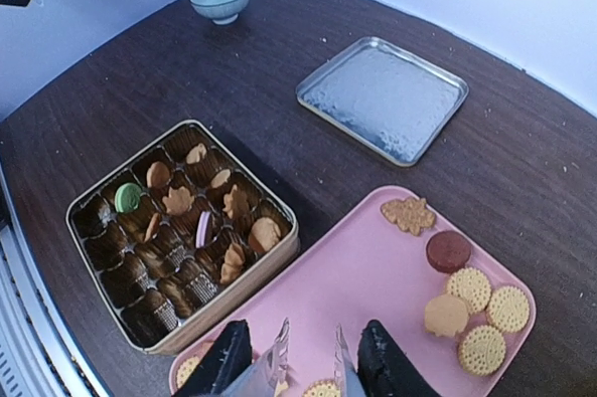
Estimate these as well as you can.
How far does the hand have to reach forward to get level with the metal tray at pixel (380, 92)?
roughly 37.8 cm
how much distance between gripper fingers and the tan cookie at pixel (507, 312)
roughly 27.4 cm
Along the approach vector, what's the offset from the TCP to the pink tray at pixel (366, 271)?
roughly 17.4 cm
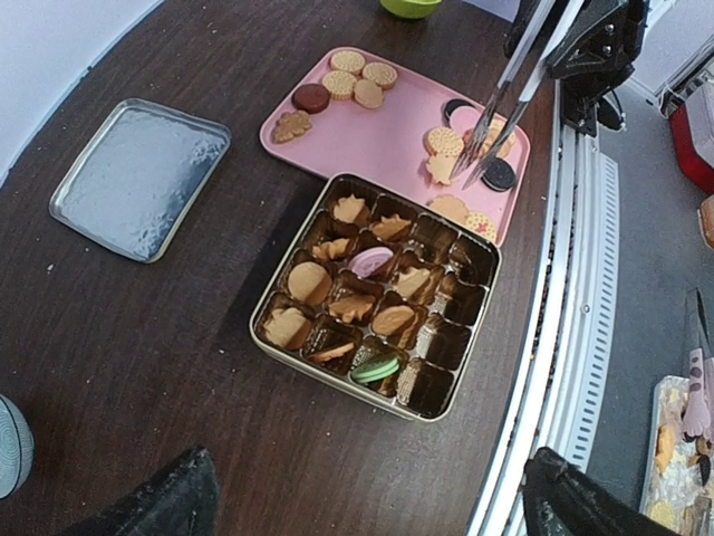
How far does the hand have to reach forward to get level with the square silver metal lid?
roughly 30.6 cm
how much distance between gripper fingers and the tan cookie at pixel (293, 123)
roughly 40.2 cm
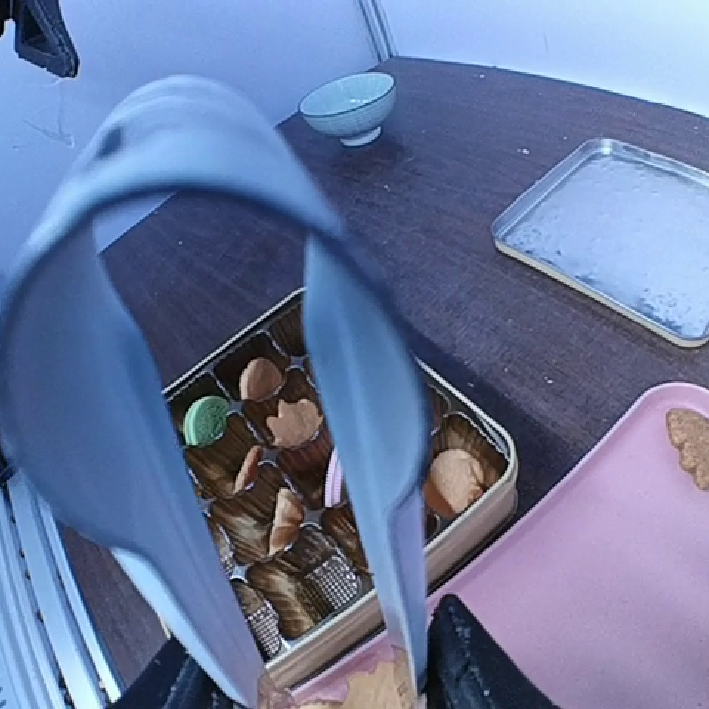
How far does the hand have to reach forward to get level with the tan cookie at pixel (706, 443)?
roughly 10.7 cm
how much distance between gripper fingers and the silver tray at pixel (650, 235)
roughly 36.1 cm
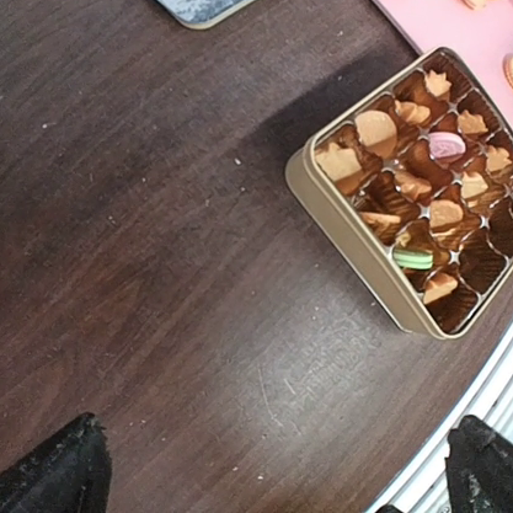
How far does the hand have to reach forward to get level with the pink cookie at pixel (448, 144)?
roughly 24.7 cm
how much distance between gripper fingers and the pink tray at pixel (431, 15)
roughly 43.1 cm
